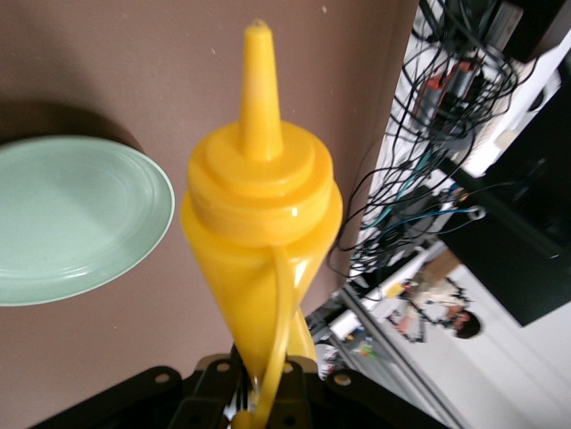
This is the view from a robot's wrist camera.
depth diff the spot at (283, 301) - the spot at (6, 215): -7in
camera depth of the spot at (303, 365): 5in
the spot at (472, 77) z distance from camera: 24in
